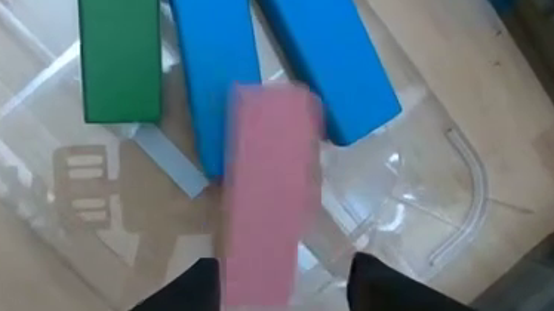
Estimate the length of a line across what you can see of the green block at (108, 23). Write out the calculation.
Actual size ≈ 2.5 cm
Opposite edges: (78, 25), (160, 22)
Size in pixels = √((160 - 78)² + (25 - 22)²) = 82 px
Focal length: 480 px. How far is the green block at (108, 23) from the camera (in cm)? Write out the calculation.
Distance from the camera = focal length · actual size / size in pixels = 480 · 2.5 / 82 = 14.6 cm
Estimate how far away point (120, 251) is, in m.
0.177
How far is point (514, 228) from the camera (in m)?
0.198
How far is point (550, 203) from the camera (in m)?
0.199
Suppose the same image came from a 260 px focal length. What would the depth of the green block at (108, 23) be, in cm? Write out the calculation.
Distance from the camera = focal length · actual size / size in pixels = 260 · 2.5 / 82 = 7.9 cm
